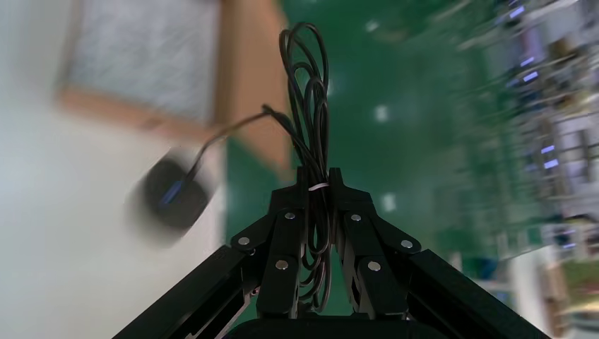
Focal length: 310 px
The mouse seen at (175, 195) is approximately 8.1 cm in width.
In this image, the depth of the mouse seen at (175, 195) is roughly 37.5 cm.
